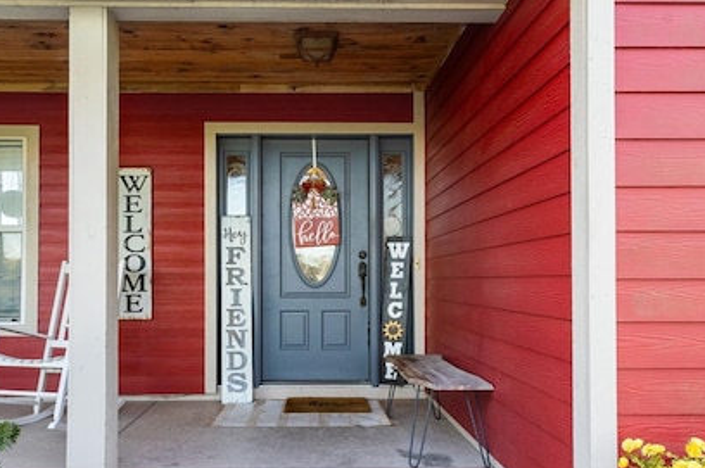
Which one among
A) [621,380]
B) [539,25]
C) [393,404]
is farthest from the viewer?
[393,404]

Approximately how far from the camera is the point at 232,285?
3.83m

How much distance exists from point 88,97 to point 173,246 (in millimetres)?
1750

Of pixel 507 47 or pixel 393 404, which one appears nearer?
pixel 507 47

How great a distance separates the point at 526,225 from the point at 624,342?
0.59 m

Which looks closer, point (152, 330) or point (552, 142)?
point (552, 142)

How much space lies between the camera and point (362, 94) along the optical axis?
402cm

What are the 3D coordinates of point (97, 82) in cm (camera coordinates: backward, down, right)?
(-222, -63, -106)

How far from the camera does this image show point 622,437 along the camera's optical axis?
1820 millimetres

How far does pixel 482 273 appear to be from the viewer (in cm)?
277

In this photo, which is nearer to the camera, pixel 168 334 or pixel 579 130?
pixel 579 130

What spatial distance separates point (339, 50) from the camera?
10.8 feet

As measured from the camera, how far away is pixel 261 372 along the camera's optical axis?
3894mm

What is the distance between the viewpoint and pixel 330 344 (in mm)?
3987

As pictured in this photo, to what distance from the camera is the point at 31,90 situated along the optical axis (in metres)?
3.65

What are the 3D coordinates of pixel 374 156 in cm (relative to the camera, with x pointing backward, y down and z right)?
(-406, -55, 14)

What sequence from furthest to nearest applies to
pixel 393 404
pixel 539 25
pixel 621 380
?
pixel 393 404, pixel 539 25, pixel 621 380

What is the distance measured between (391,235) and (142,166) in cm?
184

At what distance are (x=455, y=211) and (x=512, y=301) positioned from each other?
3.08 feet

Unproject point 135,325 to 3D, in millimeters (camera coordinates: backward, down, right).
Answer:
(-3751, 642, -1519)

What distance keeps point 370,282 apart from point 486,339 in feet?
4.65

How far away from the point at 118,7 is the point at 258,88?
5.50 feet

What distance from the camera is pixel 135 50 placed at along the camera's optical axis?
3135mm
